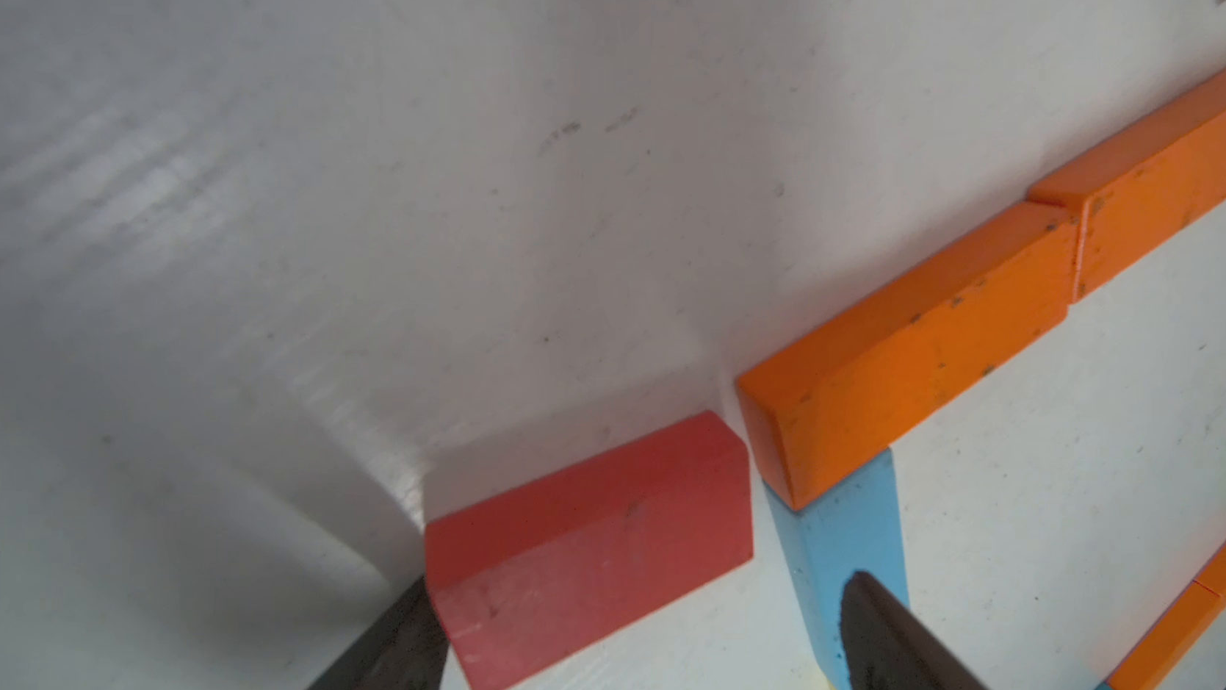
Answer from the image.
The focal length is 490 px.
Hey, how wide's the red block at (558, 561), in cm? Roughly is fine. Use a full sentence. A grasp on the red block at (558, 561) requires a jaw opening of about 3 cm.
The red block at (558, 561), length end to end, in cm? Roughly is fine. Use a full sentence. In real life, the red block at (558, 561) is about 6 cm long.
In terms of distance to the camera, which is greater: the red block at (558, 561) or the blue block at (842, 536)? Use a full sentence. In terms of distance to the camera, between the red block at (558, 561) and the blue block at (842, 536) the larger belongs to the blue block.
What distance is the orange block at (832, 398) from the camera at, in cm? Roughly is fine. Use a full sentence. The orange block at (832, 398) has a depth from the camera of 10 cm.
